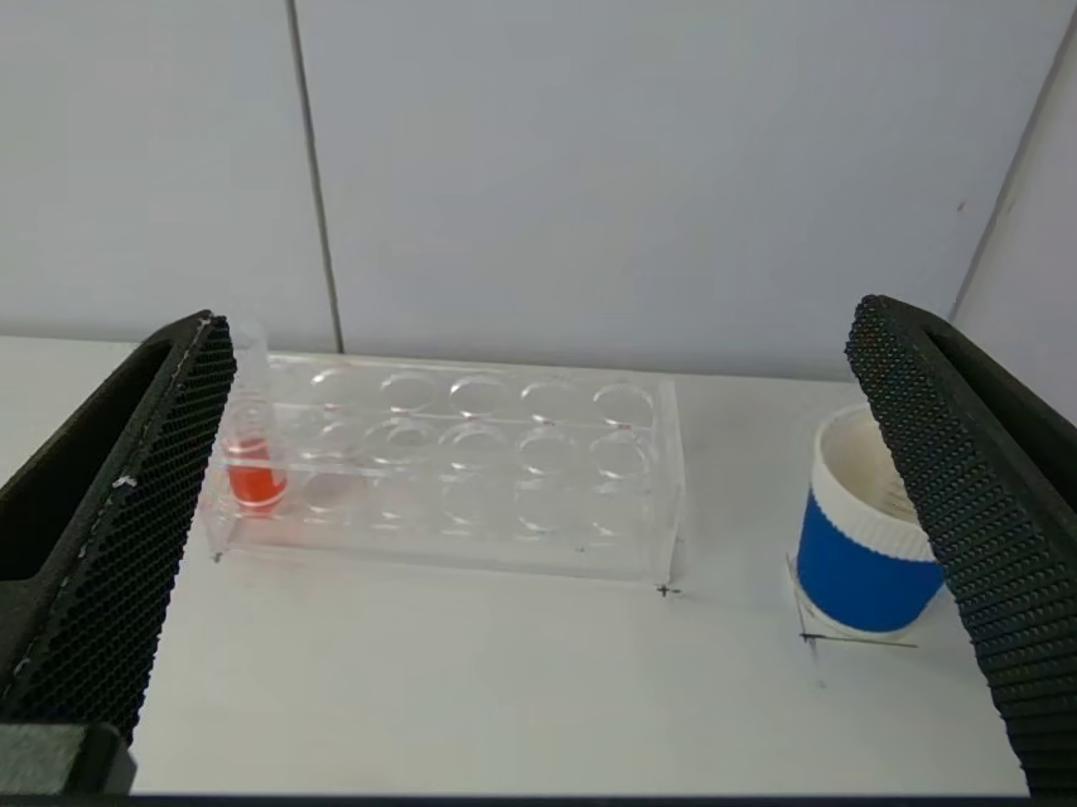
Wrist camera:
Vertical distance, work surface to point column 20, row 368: 0.000 meters
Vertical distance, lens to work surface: 0.337 meters
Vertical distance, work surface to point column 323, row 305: 0.031 meters
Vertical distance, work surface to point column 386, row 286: 0.048 meters
